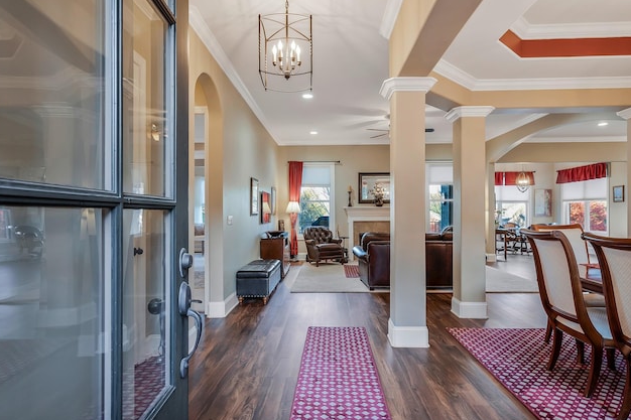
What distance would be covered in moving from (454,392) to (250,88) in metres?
4.35

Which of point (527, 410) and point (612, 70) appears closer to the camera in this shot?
point (527, 410)

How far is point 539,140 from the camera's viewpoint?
782cm

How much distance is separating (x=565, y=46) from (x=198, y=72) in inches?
145

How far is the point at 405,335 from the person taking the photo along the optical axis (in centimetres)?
302

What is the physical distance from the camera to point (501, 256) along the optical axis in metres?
9.24

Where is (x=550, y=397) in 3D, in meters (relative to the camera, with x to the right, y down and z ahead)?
(1.52, 1.21, 2.16)

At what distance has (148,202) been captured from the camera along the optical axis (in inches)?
30.6

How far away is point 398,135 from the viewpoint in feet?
10.1

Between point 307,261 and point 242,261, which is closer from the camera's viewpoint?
point 242,261

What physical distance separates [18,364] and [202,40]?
3.28 meters

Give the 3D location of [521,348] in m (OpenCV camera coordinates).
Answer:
(1.82, 1.23, 2.96)

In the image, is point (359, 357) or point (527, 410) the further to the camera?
point (359, 357)

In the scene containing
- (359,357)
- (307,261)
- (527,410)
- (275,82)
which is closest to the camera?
(527,410)

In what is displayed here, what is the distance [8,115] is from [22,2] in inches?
9.5

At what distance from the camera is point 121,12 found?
0.69 m

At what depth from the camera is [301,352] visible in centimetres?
291

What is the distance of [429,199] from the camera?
8.76 meters

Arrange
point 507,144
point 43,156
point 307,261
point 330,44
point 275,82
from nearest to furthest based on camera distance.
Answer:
point 43,156 < point 330,44 < point 275,82 < point 507,144 < point 307,261

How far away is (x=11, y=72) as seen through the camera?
0.50m

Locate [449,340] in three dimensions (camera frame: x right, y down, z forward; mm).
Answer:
(1269, 1247, 3182)

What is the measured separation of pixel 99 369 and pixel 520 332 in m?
3.80

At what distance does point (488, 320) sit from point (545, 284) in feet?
4.62
